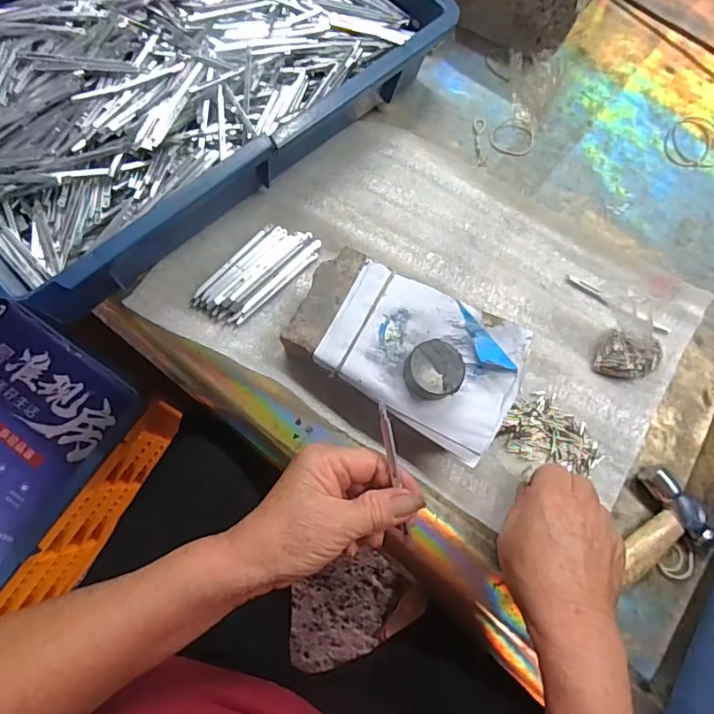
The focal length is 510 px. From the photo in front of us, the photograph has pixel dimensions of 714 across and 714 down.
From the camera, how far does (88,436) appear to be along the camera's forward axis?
610mm

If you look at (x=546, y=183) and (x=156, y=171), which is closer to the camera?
(x=156, y=171)

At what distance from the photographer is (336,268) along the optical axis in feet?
1.255

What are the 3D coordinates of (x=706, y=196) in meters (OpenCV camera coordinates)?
(0.317, -0.149, 0.484)

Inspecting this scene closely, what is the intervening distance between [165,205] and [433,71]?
1.006ft

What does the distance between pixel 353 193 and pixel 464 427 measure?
0.214 meters

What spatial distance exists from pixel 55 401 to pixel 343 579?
52.7cm

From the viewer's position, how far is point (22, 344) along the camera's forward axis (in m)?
0.619

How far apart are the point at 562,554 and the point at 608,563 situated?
32mm

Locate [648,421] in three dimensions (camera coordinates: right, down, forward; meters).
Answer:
(0.225, 0.048, 0.424)

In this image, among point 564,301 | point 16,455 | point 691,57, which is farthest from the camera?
point 16,455

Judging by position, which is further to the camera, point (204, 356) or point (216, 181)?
point (204, 356)

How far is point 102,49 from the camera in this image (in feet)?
1.246

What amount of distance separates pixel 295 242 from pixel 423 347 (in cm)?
14.3

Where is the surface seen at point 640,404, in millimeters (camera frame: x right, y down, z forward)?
(221, 35, 427)

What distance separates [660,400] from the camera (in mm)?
431

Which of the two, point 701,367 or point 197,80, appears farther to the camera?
point 701,367

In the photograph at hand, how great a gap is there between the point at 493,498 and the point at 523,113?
348 millimetres

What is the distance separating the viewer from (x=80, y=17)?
38.5 cm

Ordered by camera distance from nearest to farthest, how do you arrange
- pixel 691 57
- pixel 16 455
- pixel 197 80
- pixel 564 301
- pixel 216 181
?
1. pixel 216 181
2. pixel 197 80
3. pixel 564 301
4. pixel 691 57
5. pixel 16 455

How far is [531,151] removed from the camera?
47.3 centimetres

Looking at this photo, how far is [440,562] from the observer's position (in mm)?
397

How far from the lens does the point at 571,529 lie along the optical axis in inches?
13.37
